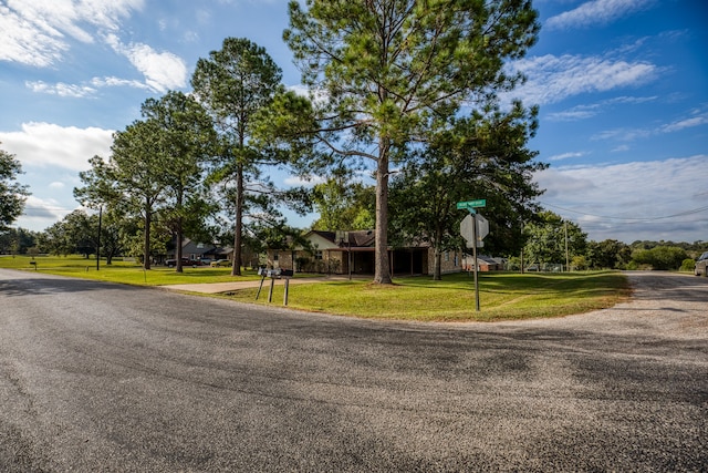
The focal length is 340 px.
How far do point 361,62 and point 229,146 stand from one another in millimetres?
14831

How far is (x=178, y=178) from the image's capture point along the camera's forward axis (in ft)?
99.8

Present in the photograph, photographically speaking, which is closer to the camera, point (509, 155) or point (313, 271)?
point (509, 155)

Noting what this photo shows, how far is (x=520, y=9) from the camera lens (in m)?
13.2

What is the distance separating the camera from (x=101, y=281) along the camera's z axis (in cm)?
2159

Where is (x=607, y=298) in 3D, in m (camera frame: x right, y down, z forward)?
(7.75, 1.89, 10.36)

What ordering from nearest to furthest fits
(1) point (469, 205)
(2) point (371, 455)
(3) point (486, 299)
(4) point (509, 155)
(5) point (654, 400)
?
(2) point (371, 455)
(5) point (654, 400)
(1) point (469, 205)
(3) point (486, 299)
(4) point (509, 155)

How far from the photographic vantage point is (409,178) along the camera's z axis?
883 inches

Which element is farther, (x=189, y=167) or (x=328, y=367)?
(x=189, y=167)

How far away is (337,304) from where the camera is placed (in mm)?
12695

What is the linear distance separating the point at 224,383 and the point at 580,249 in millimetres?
63432

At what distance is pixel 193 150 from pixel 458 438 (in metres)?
26.4

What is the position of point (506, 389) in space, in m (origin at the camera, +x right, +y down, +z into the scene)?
(1.61, 1.62, 3.60)

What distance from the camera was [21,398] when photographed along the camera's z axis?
359 cm

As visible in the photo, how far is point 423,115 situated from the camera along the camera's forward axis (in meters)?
13.7

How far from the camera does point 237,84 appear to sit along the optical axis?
24.0m

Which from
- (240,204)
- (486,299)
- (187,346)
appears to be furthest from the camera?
(240,204)

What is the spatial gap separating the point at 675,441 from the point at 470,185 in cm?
1805

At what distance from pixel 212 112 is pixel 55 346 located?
22465mm

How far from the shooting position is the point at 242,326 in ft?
23.8

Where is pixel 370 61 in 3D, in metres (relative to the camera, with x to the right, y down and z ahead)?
(0.56, -6.05, 11.76)

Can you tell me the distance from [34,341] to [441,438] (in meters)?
7.22

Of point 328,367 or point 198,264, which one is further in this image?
point 198,264
